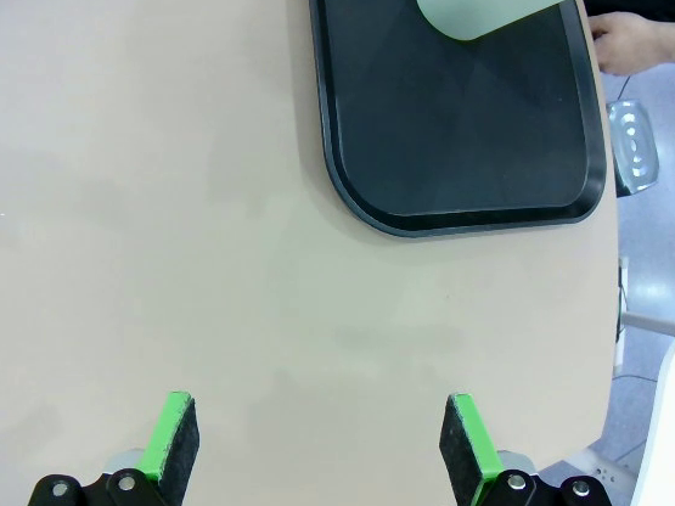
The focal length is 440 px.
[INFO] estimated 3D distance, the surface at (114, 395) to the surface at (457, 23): 35.3 cm
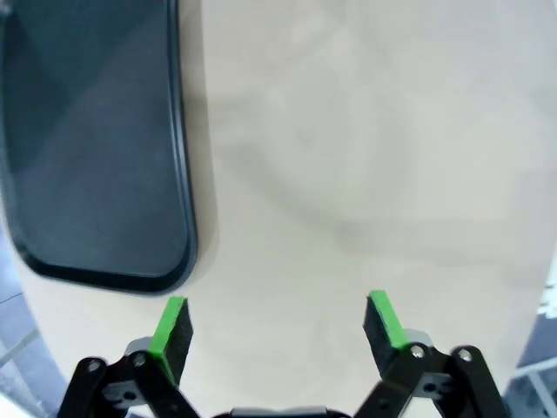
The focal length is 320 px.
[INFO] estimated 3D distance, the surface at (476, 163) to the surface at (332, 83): 11.1 cm
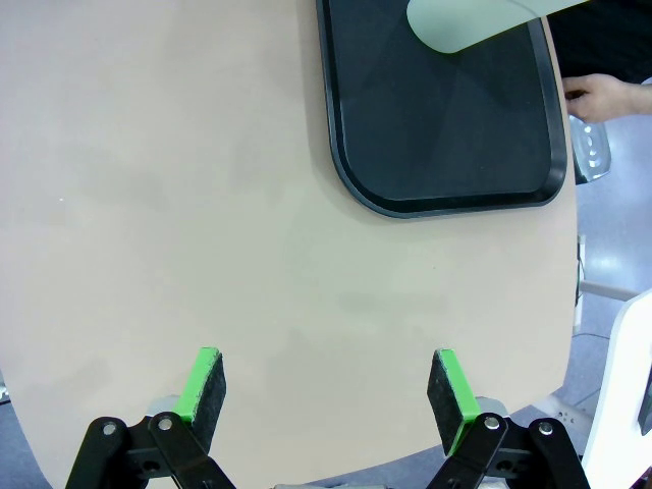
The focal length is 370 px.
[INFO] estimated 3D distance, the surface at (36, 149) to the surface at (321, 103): 23.6 cm
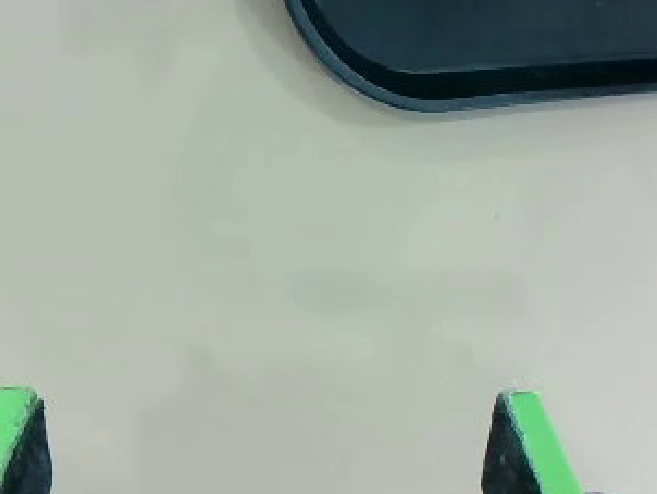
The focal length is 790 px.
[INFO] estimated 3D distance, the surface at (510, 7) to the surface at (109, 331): 20.1 cm
